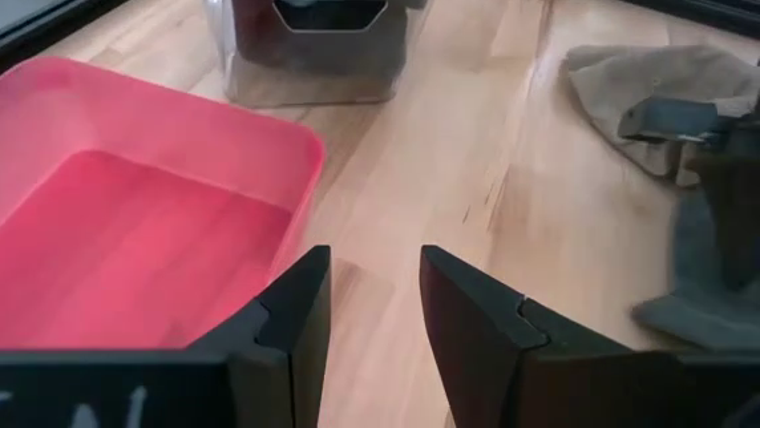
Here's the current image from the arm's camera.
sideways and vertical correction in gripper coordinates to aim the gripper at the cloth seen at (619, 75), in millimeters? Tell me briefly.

The gripper should go 229mm to the right and 26mm up.

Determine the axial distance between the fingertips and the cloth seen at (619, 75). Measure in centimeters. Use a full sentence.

The remaining forward travel before the fingers are even with the cloth seen at (619, 75) is 28.1cm.

